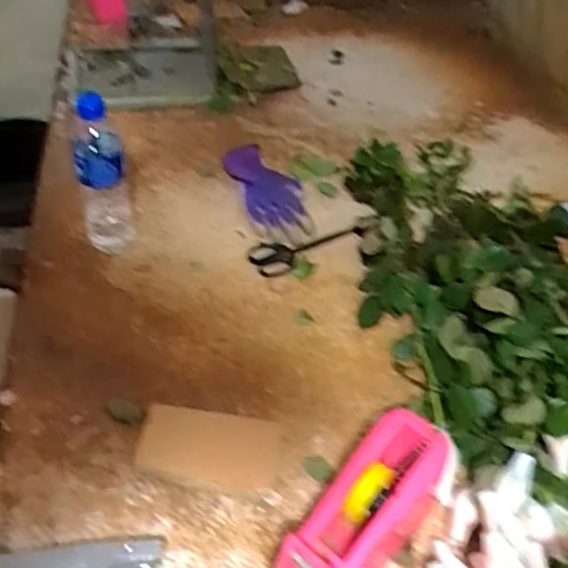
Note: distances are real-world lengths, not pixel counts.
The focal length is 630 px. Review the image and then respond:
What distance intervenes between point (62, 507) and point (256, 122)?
0.768m

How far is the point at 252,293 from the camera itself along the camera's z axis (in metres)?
0.816

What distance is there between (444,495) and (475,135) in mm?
742

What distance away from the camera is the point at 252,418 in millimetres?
652

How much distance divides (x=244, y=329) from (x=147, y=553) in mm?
294

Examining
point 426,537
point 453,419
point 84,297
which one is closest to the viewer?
point 426,537

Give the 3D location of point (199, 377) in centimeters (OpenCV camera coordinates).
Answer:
(-9.8, 10.8, 72.3)

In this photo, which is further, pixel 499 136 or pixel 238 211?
pixel 499 136

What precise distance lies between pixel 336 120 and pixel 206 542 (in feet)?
2.762

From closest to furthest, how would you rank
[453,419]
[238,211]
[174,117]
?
[453,419] → [238,211] → [174,117]

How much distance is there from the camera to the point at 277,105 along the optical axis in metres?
1.150

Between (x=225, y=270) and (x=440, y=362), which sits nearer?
(x=440, y=362)

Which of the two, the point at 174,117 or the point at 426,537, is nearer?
the point at 426,537

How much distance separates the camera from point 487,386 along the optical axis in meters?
0.687

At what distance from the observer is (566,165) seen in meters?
1.127

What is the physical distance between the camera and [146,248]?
812mm

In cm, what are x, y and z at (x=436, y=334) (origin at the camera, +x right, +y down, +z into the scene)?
(17.7, 5.8, 72.7)

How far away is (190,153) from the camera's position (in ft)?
3.166

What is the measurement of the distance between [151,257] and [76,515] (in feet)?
1.088

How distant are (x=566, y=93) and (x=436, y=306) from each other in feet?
2.577

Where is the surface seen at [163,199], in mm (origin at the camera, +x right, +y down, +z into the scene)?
(-177, -124, 920)

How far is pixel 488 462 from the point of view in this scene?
0.631 meters

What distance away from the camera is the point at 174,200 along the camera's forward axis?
3.052 ft
